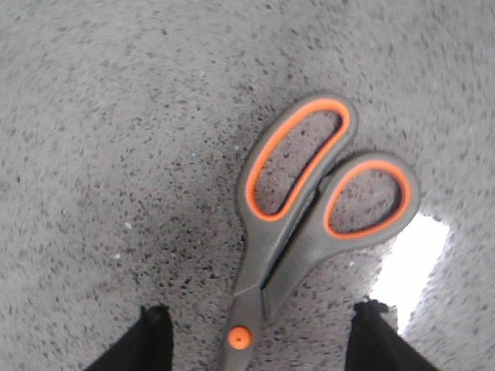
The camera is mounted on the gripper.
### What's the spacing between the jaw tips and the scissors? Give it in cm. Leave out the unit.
10.5

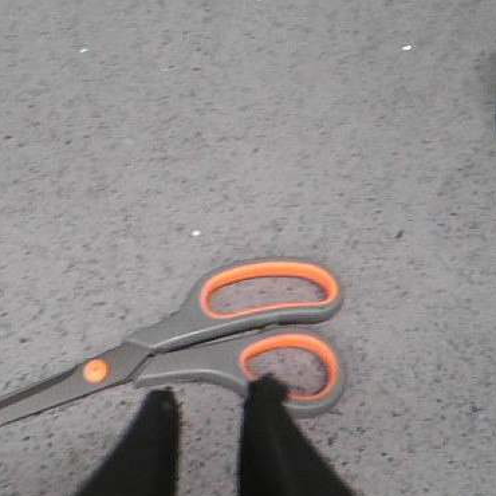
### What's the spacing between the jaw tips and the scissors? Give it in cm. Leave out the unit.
18.9

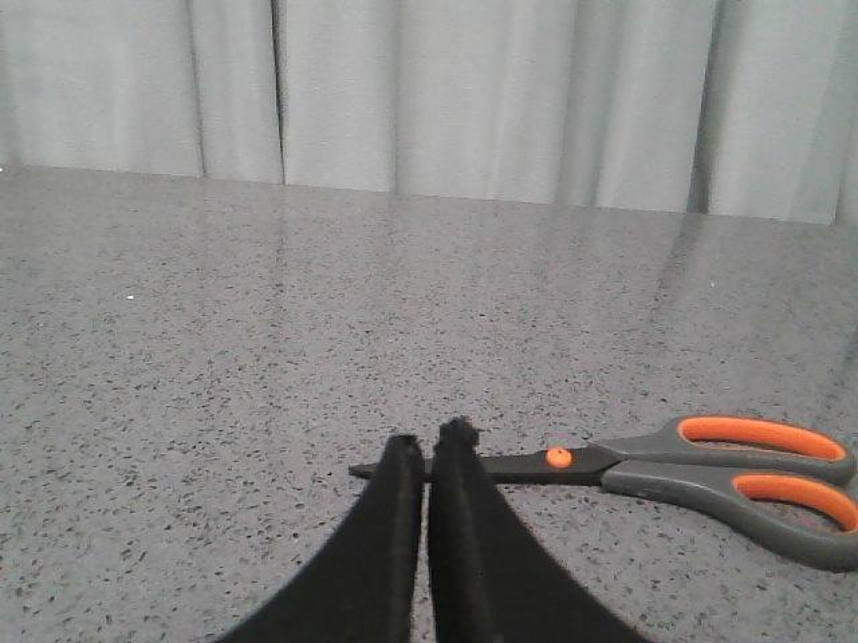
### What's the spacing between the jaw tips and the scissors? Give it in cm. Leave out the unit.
20.7

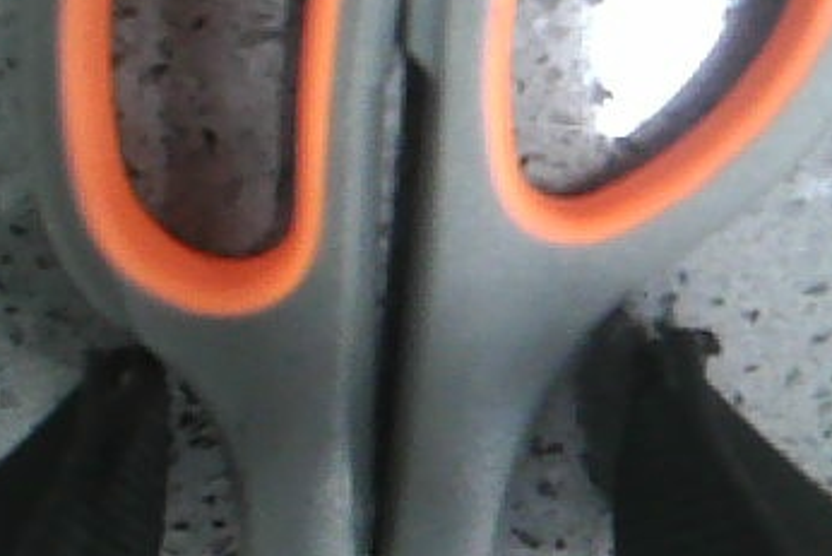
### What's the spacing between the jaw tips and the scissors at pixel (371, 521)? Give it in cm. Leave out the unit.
1.1

